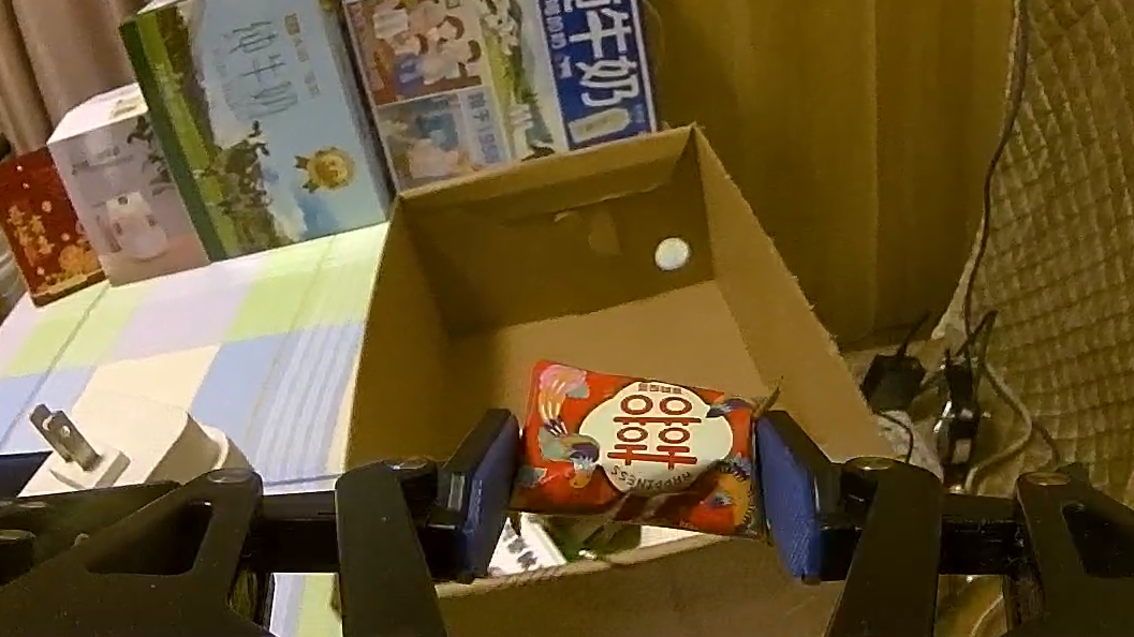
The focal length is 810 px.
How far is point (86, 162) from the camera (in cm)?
66.3
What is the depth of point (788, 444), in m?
0.116
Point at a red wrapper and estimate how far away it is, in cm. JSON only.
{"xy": [612, 444], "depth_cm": 13.1}
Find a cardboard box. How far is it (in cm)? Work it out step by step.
Position in the image: (491, 57)
Edge pixels: (365, 86), (642, 21)
Apparent size = √((642 − 365)² + (86 − 21)²) = 285 px
Actual size ≈ 26.9 cm
Distance = focal length × actual size ÷ apparent size = 810 × 26.9 ÷ 285 = 76.5 cm
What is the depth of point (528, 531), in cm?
36.8
